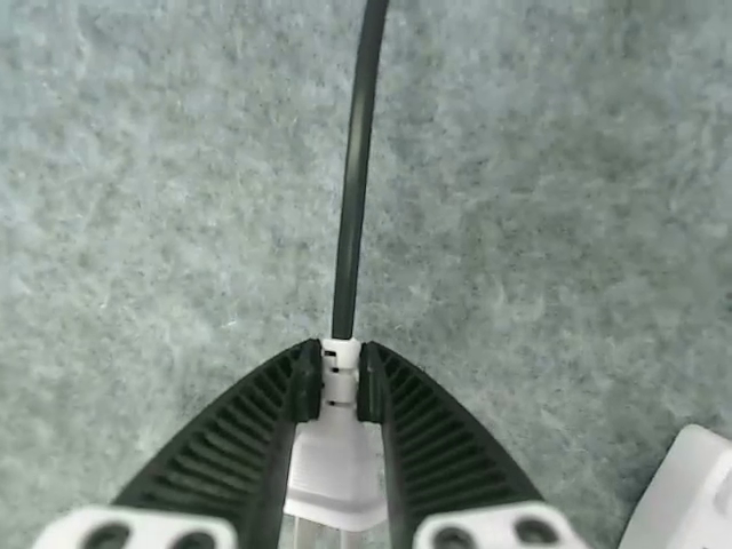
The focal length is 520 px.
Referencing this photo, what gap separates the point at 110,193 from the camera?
5.69 inches

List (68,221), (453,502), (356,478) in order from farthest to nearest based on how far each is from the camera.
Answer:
1. (68,221)
2. (356,478)
3. (453,502)

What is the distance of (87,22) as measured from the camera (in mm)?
138

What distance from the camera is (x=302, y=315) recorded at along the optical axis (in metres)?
0.150

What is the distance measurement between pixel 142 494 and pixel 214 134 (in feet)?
0.316

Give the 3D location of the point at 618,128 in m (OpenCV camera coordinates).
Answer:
(0.072, -0.039, 0.145)

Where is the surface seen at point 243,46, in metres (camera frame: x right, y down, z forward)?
(-0.032, -0.060, 0.140)

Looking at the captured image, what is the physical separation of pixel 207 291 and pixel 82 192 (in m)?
0.043

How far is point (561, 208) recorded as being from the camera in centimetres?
14.8

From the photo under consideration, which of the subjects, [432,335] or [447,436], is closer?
[447,436]

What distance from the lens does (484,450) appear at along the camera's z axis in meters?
0.091

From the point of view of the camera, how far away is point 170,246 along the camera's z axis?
0.146 m

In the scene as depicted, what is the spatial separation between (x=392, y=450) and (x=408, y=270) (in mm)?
64

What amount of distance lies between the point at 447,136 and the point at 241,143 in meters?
0.057

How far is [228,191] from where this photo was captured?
5.71 inches

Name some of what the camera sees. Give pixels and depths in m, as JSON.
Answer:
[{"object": "white two-prong plug", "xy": [333, 459], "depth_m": 0.124}]

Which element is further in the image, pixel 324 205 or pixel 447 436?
pixel 324 205

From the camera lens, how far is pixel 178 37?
5.50 inches
